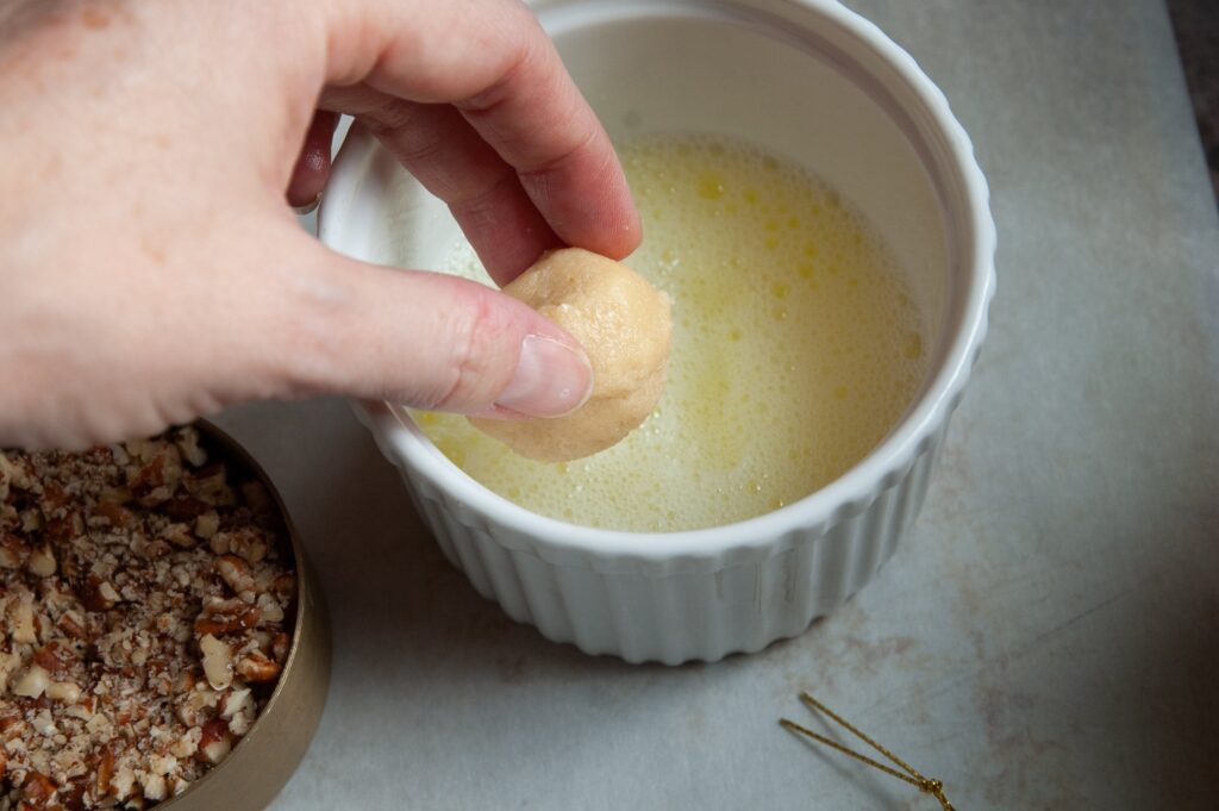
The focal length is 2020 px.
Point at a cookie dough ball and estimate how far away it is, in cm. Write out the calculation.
Location: (607, 345)
Edge pixels: (575, 457), (610, 260)
Apparent span = √((610 − 575)² + (457 − 260)²) = 200 px
Physical span ≈ 2.9 cm
Distance = focal length × physical span ÷ apparent span = 2020 × 2.9 ÷ 200 = 29.3 cm
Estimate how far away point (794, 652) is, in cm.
33.3
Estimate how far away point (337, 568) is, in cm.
34.4
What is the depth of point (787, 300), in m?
0.327
